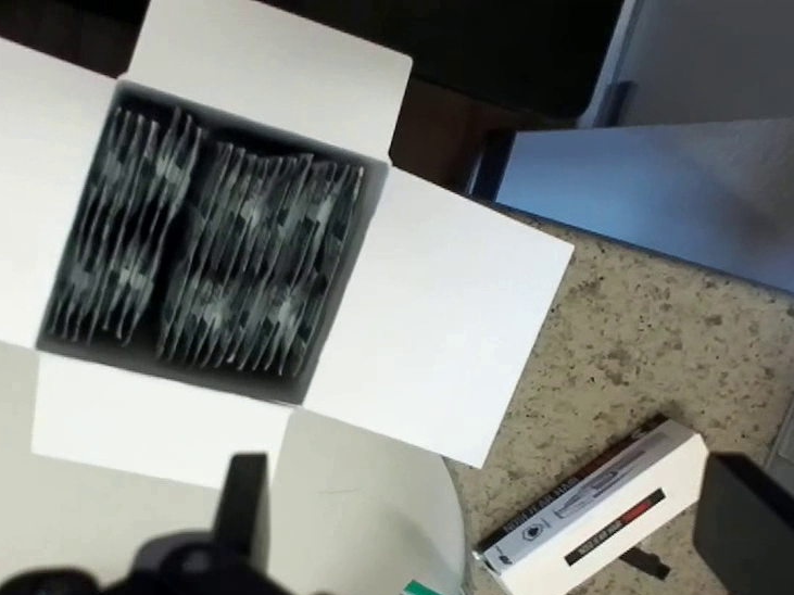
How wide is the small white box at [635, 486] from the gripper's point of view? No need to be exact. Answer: Around 0.06 meters
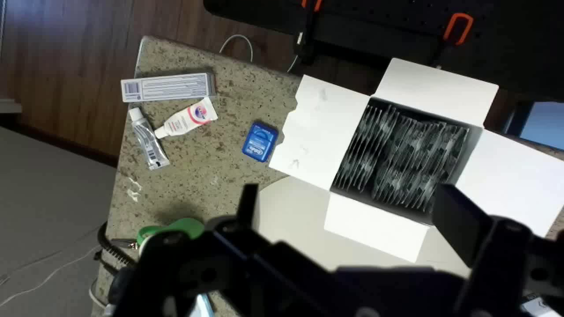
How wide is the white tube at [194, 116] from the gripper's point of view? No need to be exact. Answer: Around 0.03 meters
